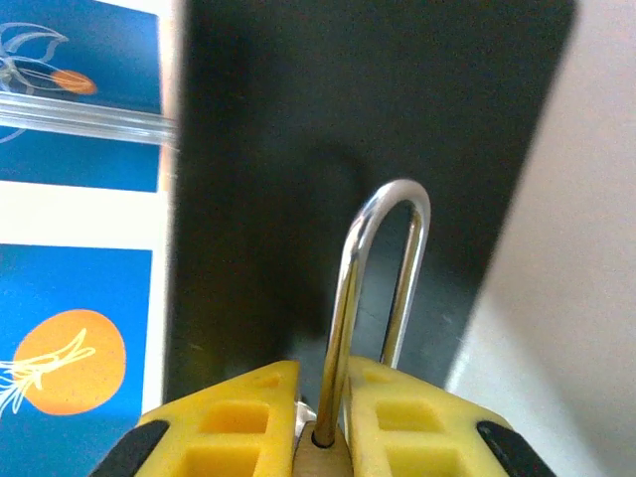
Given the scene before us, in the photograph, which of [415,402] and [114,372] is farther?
[114,372]

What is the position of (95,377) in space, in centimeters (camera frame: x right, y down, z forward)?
(-35.5, 22.4, 62.5)

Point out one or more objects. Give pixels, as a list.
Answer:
- tiny padlock [343,308]

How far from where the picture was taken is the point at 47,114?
0.605 meters

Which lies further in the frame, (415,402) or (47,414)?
(47,414)

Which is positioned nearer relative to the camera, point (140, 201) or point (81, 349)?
point (81, 349)

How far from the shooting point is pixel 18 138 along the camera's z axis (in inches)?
24.81

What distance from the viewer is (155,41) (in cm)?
50.3

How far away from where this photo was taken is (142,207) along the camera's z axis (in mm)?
696

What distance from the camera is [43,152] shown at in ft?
2.109

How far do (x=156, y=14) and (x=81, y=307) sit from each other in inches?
18.22

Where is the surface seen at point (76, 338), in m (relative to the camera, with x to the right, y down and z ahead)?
(-0.389, 0.162, 0.627)

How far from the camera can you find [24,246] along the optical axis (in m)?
0.630

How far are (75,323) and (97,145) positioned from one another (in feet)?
0.994

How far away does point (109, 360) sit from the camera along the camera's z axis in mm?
636

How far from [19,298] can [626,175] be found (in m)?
0.764

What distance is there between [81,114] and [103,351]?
381 mm

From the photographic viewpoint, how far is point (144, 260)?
68.4 cm
